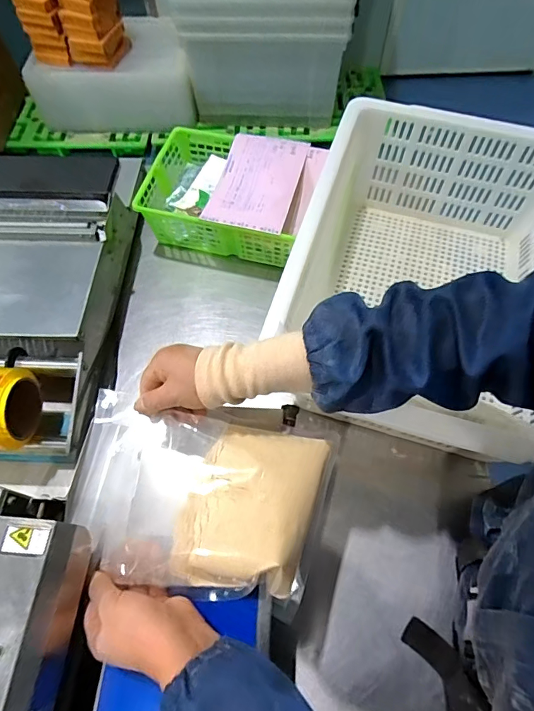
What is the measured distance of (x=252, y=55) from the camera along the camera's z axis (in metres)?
1.588

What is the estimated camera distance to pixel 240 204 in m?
0.691

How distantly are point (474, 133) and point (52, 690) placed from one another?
846 millimetres

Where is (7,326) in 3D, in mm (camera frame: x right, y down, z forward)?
(-375, -42, 610)

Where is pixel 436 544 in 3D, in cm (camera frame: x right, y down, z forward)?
(22.1, 24.7, 55.1)

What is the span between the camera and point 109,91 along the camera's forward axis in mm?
1763

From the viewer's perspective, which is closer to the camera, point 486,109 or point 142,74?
point 142,74

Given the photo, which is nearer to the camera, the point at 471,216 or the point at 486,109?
the point at 471,216

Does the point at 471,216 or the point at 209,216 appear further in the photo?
the point at 471,216

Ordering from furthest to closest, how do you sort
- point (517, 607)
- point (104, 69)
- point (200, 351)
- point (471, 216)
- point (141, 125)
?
point (141, 125) → point (104, 69) → point (471, 216) → point (200, 351) → point (517, 607)

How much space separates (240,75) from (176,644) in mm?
1900

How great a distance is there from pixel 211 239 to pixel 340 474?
1.444 ft

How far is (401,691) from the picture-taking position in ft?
1.594

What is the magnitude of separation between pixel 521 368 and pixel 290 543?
0.239 meters

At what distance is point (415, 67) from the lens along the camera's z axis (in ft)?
6.597

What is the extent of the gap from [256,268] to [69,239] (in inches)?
12.04

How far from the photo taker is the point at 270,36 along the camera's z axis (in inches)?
59.70

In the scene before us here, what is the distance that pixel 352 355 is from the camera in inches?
13.82

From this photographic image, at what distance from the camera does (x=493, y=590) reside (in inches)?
11.46

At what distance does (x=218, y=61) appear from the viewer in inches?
64.24

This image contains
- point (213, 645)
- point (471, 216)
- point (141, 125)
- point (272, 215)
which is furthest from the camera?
point (141, 125)

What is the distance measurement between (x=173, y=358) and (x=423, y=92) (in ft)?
7.604

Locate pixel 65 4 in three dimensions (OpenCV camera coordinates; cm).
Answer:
(-71.5, -124.5, 149.6)
